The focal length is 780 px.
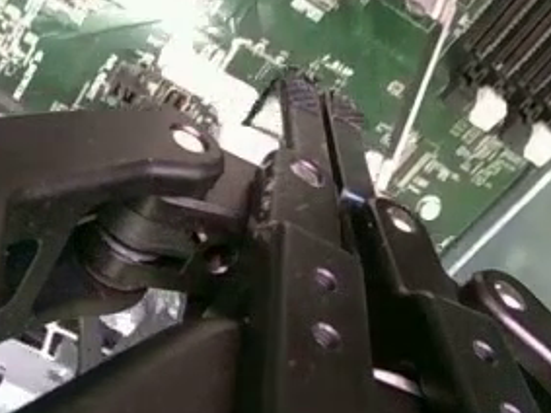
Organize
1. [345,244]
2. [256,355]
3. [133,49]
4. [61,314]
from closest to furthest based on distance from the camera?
[256,355] → [61,314] → [345,244] → [133,49]

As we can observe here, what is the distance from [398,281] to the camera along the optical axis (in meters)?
0.11

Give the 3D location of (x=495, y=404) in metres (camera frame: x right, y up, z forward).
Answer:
(0.024, -0.022, 0.087)

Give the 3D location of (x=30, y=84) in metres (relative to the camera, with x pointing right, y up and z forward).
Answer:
(-0.071, 0.035, 0.219)

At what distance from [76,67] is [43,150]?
0.429ft

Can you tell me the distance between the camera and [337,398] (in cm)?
7.5

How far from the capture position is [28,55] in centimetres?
21.3

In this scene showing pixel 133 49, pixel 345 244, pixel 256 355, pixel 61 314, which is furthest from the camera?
pixel 133 49

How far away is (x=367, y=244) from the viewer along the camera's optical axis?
0.401ft

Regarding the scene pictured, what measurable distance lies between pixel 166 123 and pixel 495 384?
0.06m

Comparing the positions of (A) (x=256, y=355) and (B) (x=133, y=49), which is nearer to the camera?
(A) (x=256, y=355)

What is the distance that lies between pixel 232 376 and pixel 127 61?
6.02 inches

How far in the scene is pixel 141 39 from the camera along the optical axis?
21.2 centimetres

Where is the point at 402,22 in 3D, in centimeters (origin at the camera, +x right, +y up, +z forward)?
(3.5, 5.0, 21.1)

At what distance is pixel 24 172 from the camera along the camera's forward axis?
0.09 meters

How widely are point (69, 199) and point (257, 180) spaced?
0.04 m

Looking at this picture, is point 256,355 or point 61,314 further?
point 61,314

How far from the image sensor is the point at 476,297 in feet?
0.39

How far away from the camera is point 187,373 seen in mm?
77

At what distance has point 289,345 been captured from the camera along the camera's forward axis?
0.08 m

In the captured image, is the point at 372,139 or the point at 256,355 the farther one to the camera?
the point at 372,139

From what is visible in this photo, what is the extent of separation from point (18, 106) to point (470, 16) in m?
0.13
